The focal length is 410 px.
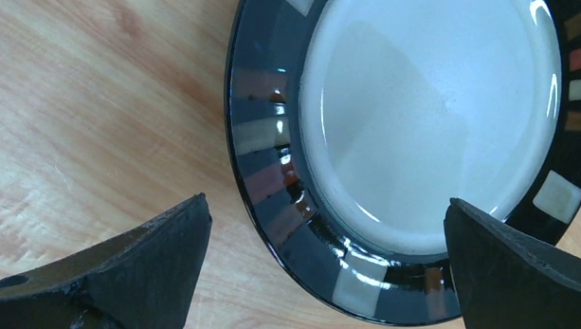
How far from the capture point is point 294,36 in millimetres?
163

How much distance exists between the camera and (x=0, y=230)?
16.0 centimetres

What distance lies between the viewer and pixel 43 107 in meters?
0.157

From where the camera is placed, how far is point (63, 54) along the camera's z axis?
155mm

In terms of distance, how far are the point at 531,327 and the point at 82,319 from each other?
0.291 feet

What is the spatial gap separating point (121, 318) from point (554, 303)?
88 mm

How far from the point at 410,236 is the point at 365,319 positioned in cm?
4.8

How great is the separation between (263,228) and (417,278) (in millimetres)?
91

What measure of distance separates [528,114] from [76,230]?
0.231 meters

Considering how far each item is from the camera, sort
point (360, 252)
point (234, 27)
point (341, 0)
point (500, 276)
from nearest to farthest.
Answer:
point (500, 276) → point (234, 27) → point (341, 0) → point (360, 252)

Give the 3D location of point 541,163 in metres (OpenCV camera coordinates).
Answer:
(0.147, -0.001, 0.225)

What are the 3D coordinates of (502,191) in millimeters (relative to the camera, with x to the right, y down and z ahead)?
(121, 16, 223)

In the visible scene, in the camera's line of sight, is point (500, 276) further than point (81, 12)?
No

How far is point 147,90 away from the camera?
16.6cm

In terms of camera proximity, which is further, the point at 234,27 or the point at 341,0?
the point at 341,0

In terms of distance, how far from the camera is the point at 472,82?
8.05 inches

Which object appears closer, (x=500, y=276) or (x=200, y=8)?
(x=500, y=276)

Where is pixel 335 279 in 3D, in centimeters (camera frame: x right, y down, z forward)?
(2.0, 5.1, 18.3)

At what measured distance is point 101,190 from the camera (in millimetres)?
168

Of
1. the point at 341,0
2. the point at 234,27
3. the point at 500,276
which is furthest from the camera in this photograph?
the point at 341,0

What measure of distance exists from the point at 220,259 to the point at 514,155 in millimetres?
169

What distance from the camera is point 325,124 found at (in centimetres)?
18.1

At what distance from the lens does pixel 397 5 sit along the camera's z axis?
0.183 m
